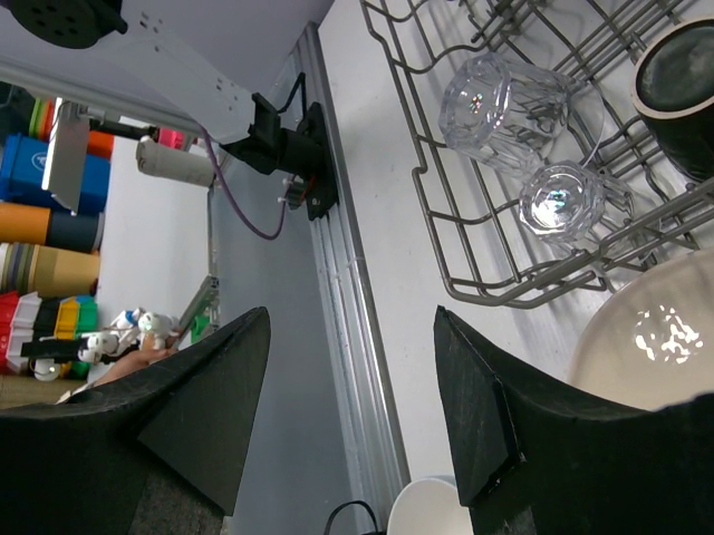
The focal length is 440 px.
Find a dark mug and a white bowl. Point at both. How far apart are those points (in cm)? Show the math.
Dark mug: pixel (673, 88), depth ≈ 20.6 cm
White bowl: pixel (427, 507), depth ≈ 35.1 cm
Difference in the image plane ≈ 29.5 cm
Depth difference = 35.1 - 20.6 = 14.5 cm
Distance = sqrt(difference in the image plane^2 + depth difference^2) = sqrt(29.5^2 + 14.5^2) = 32.9 cm
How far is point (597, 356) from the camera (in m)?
0.296
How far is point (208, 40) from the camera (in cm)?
79.7
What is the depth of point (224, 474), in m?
0.104
